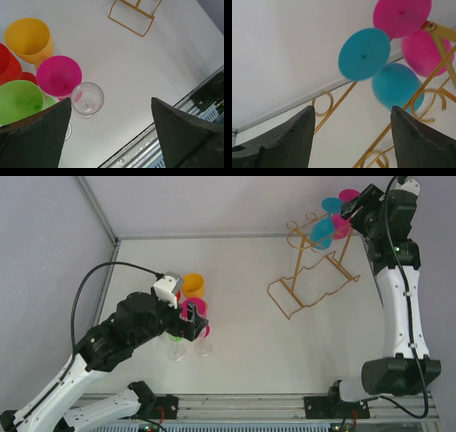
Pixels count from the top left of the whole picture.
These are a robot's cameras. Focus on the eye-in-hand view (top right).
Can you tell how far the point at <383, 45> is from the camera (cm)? 24.0
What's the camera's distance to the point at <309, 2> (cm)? 45.2
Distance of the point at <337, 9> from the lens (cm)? 47.4
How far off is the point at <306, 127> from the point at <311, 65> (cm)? 54.1
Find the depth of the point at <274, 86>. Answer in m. 0.731
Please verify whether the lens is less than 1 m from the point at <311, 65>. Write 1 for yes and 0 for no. 1
